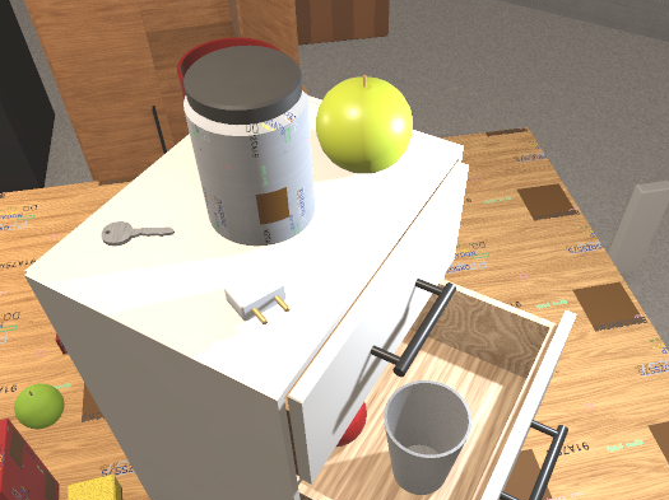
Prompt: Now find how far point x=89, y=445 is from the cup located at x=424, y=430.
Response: about 0.470 m

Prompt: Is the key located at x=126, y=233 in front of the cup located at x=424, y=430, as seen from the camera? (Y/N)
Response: Y

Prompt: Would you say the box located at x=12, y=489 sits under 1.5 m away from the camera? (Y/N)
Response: Y

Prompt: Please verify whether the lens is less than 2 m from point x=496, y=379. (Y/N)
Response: Y

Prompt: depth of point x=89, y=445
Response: about 0.892 m

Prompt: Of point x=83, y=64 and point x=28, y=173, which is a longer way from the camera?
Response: point x=28, y=173

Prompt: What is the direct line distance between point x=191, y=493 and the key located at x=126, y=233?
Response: about 0.313 m

